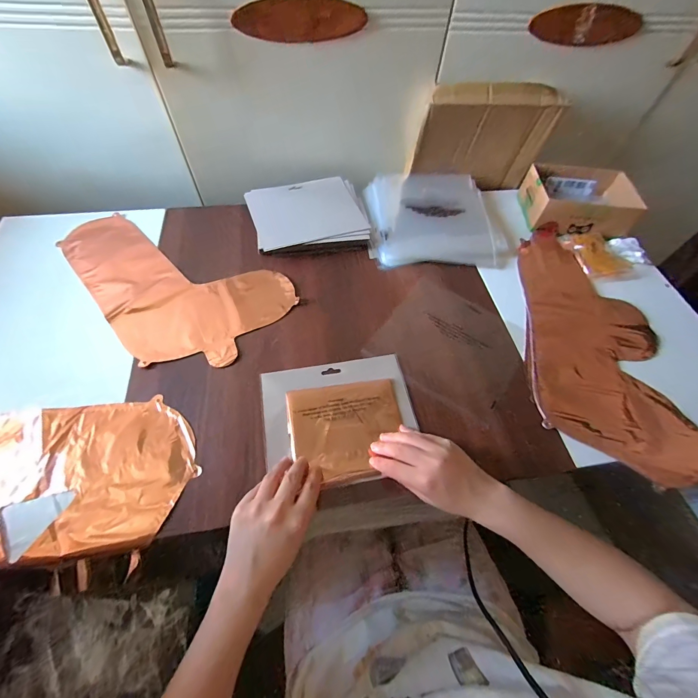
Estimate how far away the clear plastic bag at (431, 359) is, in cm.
50.0
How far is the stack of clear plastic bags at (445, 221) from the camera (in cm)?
63.1
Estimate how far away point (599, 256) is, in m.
0.60
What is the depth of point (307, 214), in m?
0.60
